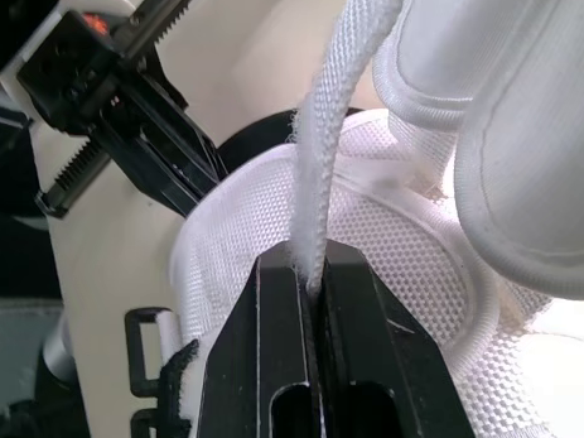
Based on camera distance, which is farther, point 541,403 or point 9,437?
point 9,437

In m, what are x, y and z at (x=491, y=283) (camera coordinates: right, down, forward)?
(0.038, 0.012, 0.096)

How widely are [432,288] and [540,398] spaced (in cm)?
2.8

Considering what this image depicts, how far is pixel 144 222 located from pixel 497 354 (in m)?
0.196

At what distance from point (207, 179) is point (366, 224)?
0.255 ft

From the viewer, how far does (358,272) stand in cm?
7.8

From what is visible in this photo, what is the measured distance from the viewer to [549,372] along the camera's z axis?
98 millimetres

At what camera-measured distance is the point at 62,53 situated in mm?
166

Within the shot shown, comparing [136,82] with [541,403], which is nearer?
[541,403]

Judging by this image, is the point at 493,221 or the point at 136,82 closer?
the point at 493,221

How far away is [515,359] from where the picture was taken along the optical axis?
9.3 centimetres

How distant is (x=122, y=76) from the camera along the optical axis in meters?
0.173

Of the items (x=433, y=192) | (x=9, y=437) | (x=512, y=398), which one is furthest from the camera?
(x=9, y=437)

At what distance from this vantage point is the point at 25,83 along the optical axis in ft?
0.552

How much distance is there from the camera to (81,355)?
0.258 meters

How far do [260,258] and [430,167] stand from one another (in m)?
0.068

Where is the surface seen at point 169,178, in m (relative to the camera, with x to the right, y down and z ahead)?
(-0.043, -0.014, 0.172)

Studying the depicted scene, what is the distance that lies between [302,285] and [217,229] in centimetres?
6.5

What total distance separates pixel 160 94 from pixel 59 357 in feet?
1.041

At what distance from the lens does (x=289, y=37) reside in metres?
0.226

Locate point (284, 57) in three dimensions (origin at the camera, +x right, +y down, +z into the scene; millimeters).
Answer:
(-4, -73, 223)

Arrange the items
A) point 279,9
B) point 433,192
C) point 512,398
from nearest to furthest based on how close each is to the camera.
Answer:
point 512,398 → point 433,192 → point 279,9

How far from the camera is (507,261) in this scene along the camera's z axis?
82mm
